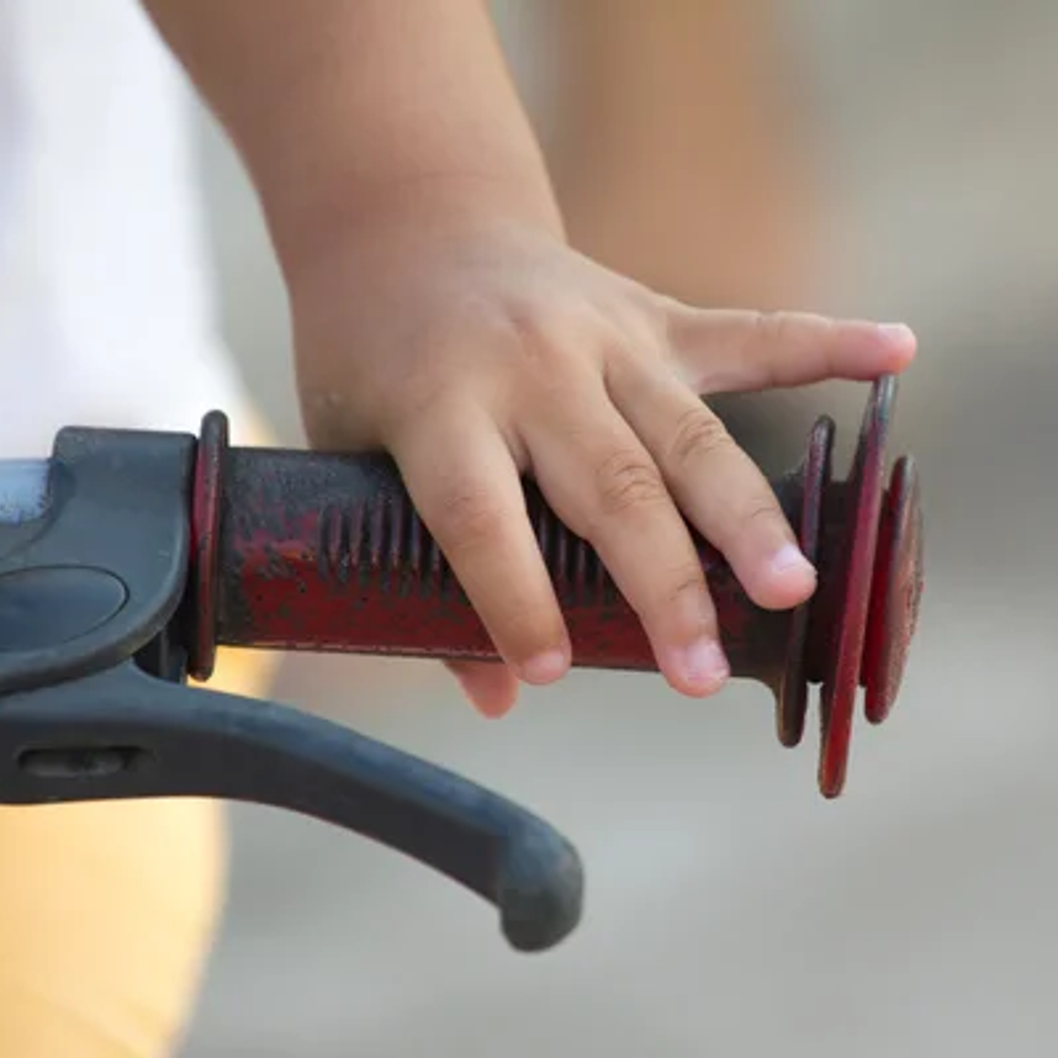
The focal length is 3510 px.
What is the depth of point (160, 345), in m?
0.81
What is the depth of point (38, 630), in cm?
53.0
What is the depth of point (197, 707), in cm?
50.4
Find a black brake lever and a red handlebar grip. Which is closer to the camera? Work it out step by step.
Black brake lever: at (273, 773), depth ≈ 49.6 cm
Red handlebar grip: at (413, 601), depth ≈ 57.9 cm
Depths: 49.6 < 57.9
Closer: black brake lever
